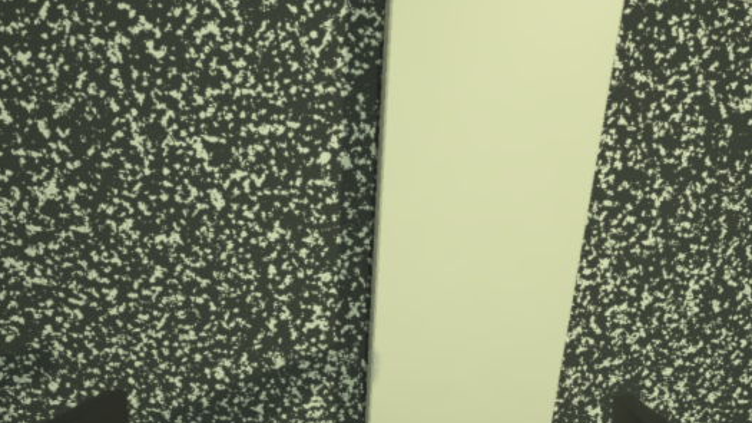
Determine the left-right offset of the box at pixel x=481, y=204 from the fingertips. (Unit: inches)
right by 1.2 in
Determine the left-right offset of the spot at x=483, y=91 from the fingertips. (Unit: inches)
right by 1.2 in
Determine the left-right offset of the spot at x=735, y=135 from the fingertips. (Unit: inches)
right by 5.1 in
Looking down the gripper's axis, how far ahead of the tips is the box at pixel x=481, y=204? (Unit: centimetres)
~8.4 cm
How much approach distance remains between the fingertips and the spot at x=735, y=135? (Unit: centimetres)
~12.0 cm
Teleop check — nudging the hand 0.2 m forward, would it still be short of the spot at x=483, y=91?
no
